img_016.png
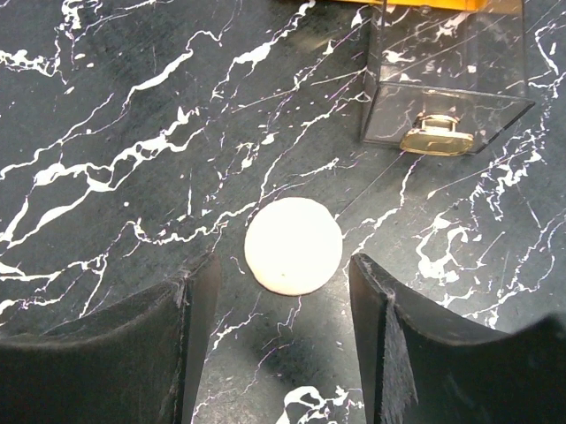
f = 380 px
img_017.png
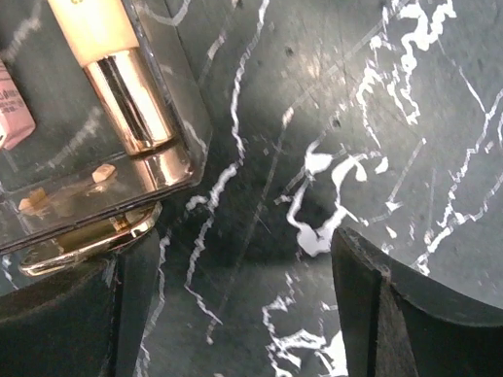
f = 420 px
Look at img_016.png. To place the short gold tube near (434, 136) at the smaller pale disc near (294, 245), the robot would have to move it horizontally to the left in the image.
